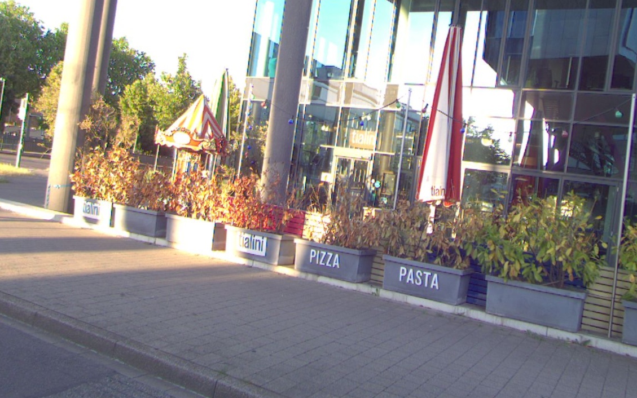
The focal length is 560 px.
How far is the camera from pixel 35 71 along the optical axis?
64540 mm

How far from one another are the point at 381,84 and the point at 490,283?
10.8 metres

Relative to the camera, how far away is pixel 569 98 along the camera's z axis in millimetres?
13890

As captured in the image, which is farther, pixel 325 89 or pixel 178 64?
pixel 178 64

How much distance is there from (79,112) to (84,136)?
0.54 m

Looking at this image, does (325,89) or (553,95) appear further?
(325,89)

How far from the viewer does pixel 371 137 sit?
56.2 feet

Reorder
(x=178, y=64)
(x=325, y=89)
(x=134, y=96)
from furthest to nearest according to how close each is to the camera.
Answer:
(x=134, y=96) → (x=178, y=64) → (x=325, y=89)

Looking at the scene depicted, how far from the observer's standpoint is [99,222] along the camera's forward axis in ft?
32.1

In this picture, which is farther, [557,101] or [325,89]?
[325,89]

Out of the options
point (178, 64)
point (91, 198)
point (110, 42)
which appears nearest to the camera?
point (91, 198)

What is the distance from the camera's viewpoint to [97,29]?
1165 cm

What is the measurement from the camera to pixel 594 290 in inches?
243

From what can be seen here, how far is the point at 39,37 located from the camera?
70.3m

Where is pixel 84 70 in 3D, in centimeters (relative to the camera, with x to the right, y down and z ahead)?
(-482, -255, 1154)

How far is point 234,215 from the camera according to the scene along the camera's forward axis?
26.8 ft

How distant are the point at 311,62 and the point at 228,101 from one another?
371 cm

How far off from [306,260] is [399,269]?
1.35 metres

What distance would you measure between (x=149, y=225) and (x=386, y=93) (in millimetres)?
9562

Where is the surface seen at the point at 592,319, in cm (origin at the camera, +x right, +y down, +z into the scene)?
(305, 129, 617)

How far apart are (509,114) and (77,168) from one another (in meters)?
10.6

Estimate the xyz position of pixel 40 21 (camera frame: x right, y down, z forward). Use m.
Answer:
(-34.65, -21.35, 69.73)

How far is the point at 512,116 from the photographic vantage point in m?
14.7
